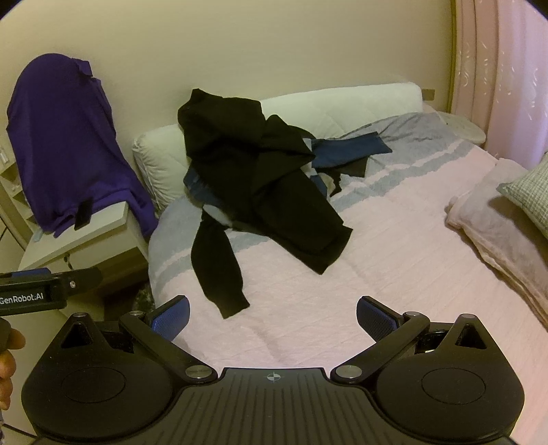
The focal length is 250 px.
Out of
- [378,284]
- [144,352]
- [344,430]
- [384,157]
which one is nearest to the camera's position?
[344,430]

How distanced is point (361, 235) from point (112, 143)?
914 mm

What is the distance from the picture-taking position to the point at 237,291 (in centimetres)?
60.6

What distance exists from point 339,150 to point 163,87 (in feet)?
2.416

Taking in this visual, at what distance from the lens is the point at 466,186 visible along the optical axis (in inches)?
29.04

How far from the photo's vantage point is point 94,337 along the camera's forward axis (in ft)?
0.206

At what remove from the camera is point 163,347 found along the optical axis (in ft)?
0.221

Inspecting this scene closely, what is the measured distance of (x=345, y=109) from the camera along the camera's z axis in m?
0.976

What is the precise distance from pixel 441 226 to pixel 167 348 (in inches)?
32.14

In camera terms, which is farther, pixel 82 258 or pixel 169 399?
pixel 82 258

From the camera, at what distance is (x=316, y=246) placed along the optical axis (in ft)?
2.097

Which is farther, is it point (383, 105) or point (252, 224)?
point (383, 105)

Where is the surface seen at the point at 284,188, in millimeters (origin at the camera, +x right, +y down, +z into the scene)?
(41, -128, 666)

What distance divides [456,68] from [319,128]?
1521mm

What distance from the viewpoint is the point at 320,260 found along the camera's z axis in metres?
0.640

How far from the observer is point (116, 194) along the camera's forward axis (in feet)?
2.673

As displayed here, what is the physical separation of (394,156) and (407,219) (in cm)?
35.6

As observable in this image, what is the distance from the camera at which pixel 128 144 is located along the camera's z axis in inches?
34.12

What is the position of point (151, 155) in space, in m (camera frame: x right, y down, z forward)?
(-0.437, -0.301, 0.845)

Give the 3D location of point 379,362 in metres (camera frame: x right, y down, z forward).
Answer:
(0.031, 0.035, 0.059)

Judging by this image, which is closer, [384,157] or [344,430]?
[344,430]

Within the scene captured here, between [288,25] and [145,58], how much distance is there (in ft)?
1.944

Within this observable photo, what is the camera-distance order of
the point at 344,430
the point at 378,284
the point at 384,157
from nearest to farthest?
the point at 344,430, the point at 378,284, the point at 384,157
